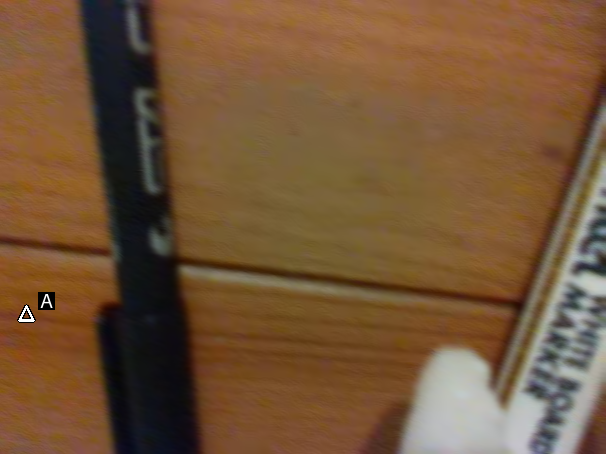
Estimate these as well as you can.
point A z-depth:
7.5 centimeters.
